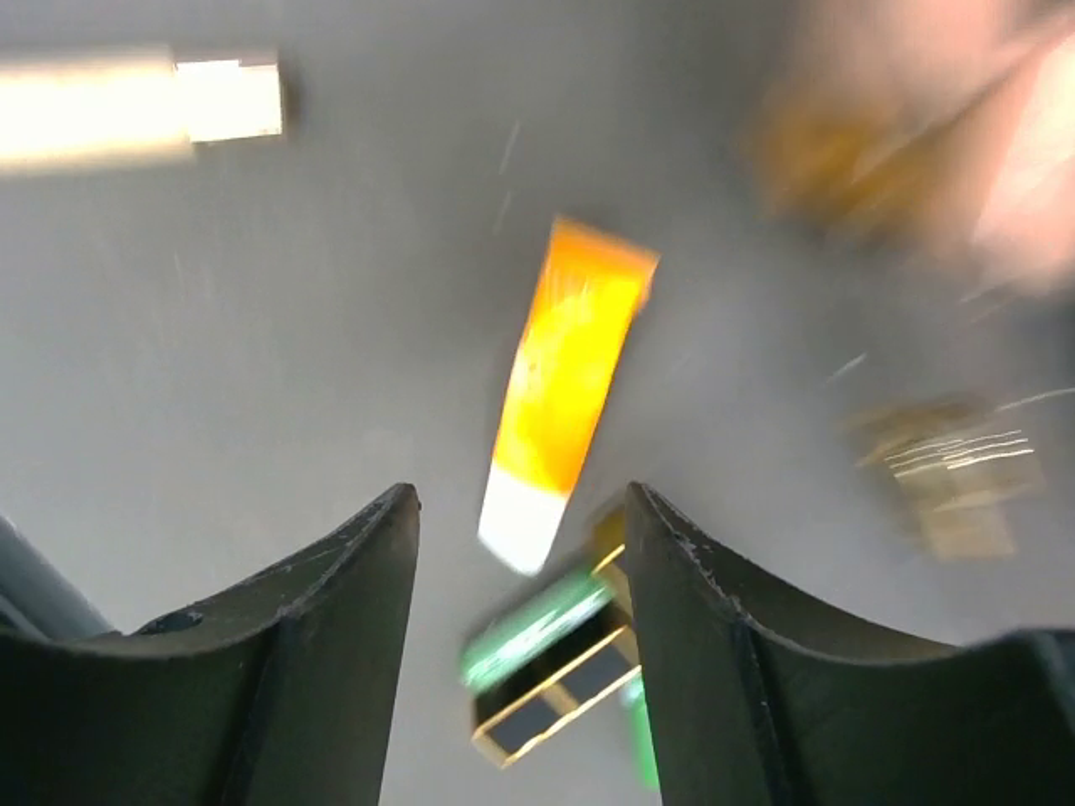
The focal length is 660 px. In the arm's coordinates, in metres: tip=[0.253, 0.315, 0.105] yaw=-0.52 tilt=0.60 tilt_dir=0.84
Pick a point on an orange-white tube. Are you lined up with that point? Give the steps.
Orange-white tube: at (592, 293)
Spot straight below the gripper: (488, 390)
Offset right in the image ~ 0.029 m
Offset up in the image ~ 0.040 m
Image right, in the arm's axes = (cos(yaw), sin(yaw)) = (cos(-0.52), sin(-0.52)) = (0.868, -0.497)
Image up, in the arm's axes = (-sin(yaw), cos(yaw)) = (0.497, 0.868)
Move = offset right * image right + offset up * image up = 0.029 * (0.868, -0.497) + 0.040 * (0.497, 0.868) = (0.045, 0.020) m
Target = tip + move = (0.253, 0.315) + (0.045, 0.020) = (0.298, 0.335) m
Distance to move = sqrt(0.045**2 + 0.020**2) = 0.049 m
Lined up (within 0.02 m)? 0.049 >= 0.02, so no
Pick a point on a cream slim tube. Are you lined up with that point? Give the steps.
Cream slim tube: at (98, 109)
Spot straight below the gripper: (488, 390)
Offset right in the image ~ -0.116 m
Offset up in the image ~ 0.092 m
Image right, in the arm's axes = (cos(yaw), sin(yaw)) = (cos(-0.52), sin(-0.52)) = (0.868, -0.497)
Image up, in the arm's axes = (-sin(yaw), cos(yaw)) = (0.497, 0.868)
Move = offset right * image right + offset up * image up = -0.116 * (0.868, -0.497) + 0.092 * (0.497, 0.868) = (-0.055, 0.138) m
Target = tip + move = (0.253, 0.315) + (-0.055, 0.138) = (0.198, 0.453) m
Distance to move = sqrt((-0.055)**2 + 0.138**2) = 0.149 m
Lined up (within 0.02 m)? 0.149 >= 0.02, so no
